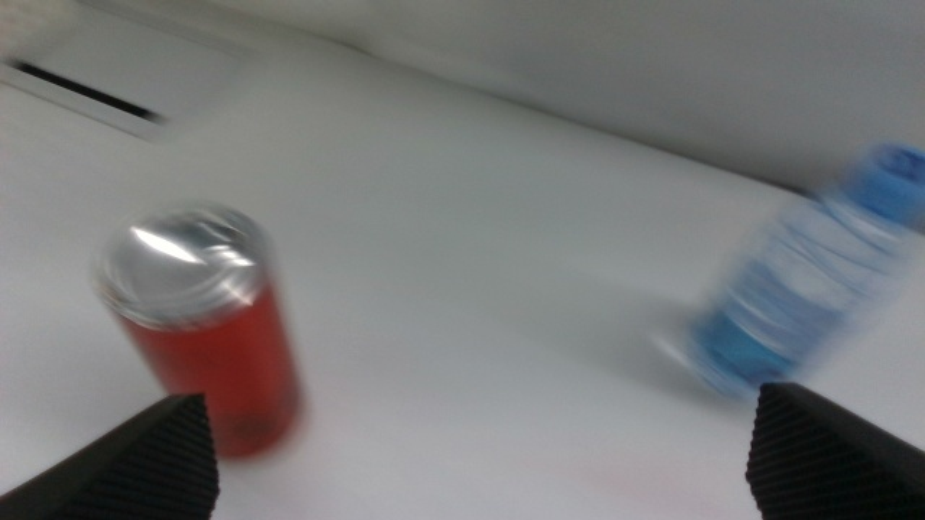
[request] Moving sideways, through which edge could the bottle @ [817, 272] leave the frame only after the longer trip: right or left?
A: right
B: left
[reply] B
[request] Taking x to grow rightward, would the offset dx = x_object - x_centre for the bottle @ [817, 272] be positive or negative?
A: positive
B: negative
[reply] A
